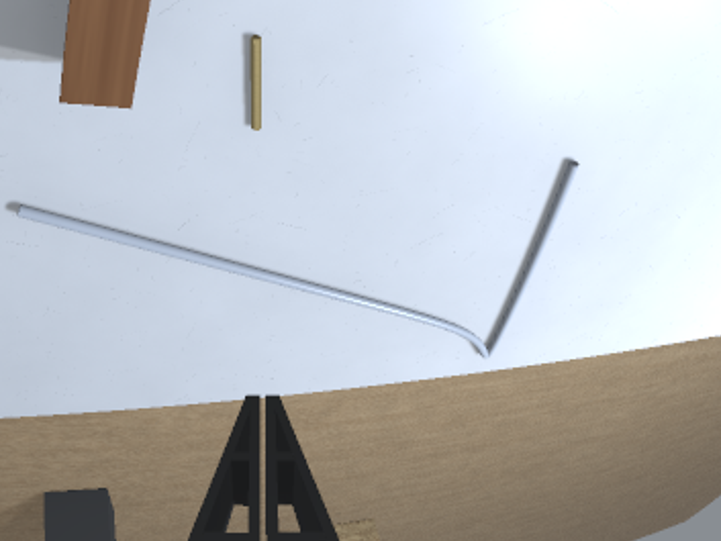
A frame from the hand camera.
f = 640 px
(1) Where is the block left-right relative to the gripper fingers, and how far? No need to be exact. Reply in plain English.
Solution: The TCP must translate sideways to align with the block, by 6 cm left.
(2) Give the horizontal offset in the image from the fingertips to the spot at pixel (11, 246). No need to be exact. Reply in plain English.
Solution: The lateral move that lines the hand up with the spot at pixel (11, 246) is 14 cm left.
(3) Tell me the sideways offset of the spot at pixel (558, 37) relative to the end effector. No need to be exact. Reply in plain English.
Solution: Compared with the fingertips, the spot at pixel (558, 37) sits off to the side by 16 cm right.
(4) Figure out the distance from the fingertips to the driver bit. No need to be exact. Reply in plain English.
Solution: The straight-line distance between the gripper tips and the driver bit is 21 cm.
